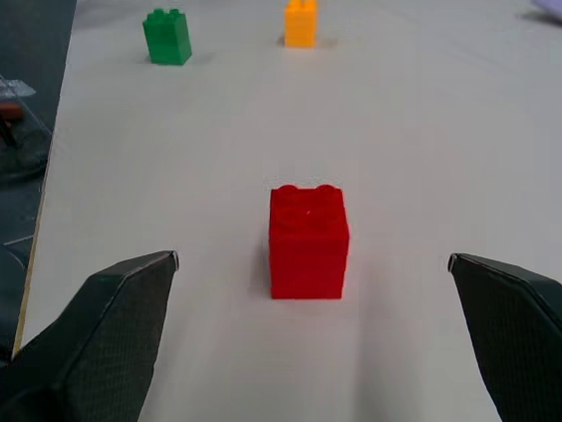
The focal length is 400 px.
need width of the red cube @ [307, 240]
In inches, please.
~1.1 in
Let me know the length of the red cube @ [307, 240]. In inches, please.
~1.8 in
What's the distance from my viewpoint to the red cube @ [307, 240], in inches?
~5.7 in
